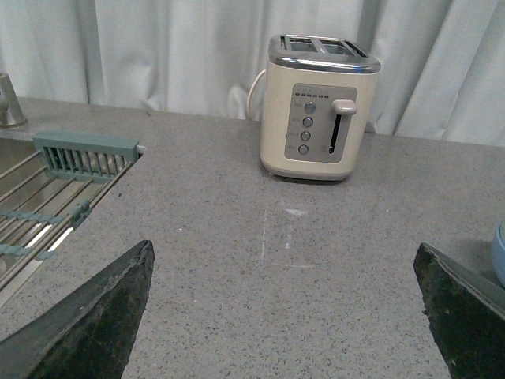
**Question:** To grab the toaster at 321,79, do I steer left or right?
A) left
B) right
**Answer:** B

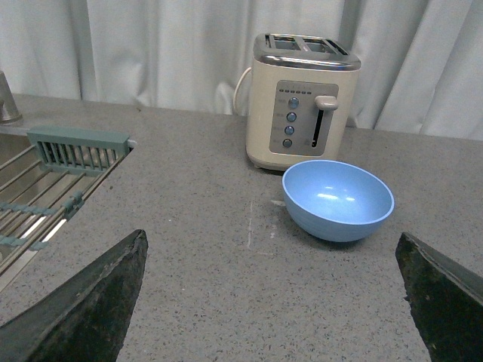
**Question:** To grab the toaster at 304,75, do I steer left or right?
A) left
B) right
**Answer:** B

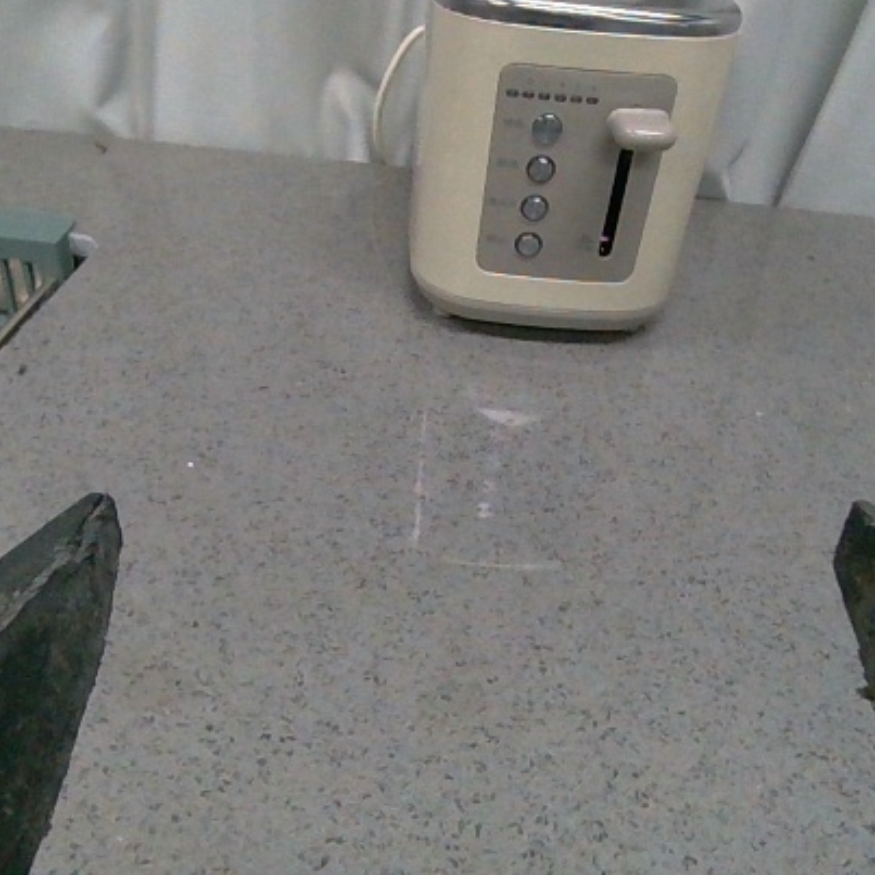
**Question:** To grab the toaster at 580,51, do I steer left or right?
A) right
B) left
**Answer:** A

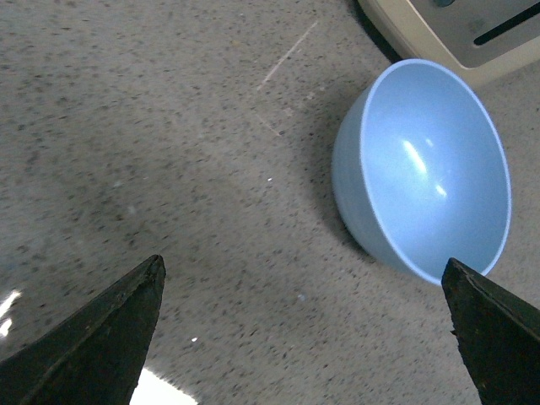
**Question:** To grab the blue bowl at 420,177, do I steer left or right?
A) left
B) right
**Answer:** B

